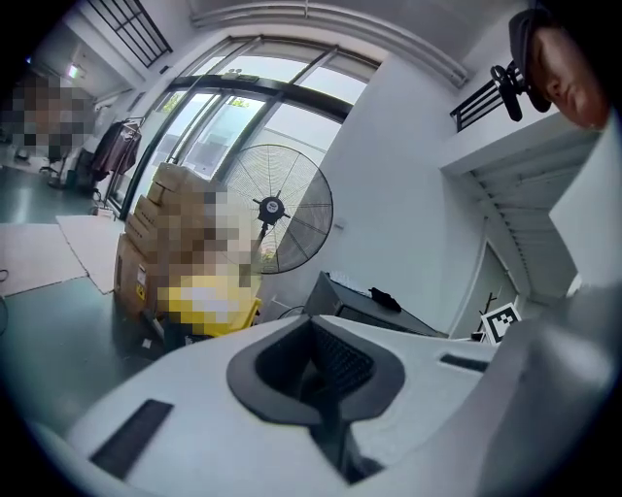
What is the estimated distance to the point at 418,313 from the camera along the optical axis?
1280 mm

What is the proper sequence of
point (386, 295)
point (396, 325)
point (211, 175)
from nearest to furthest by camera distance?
point (396, 325) < point (386, 295) < point (211, 175)

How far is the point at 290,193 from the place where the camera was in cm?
86.7

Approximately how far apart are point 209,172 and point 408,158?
7.341ft

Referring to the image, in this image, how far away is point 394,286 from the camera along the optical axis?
1240 mm

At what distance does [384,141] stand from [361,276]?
4.438ft

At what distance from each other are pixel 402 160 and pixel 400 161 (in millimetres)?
32

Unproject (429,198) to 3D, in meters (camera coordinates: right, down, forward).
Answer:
(1.232, -0.513, 1.257)

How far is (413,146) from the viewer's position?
1220mm

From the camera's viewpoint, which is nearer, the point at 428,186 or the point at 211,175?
the point at 428,186

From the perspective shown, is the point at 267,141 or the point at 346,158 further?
the point at 267,141

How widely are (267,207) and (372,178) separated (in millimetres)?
987

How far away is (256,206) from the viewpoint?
0.823m

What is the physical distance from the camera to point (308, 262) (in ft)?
3.852

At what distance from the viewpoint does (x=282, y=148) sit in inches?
30.85

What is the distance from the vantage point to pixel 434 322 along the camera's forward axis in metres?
1.313

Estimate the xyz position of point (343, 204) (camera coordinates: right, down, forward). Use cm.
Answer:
(26.6, -36.1, 118.8)
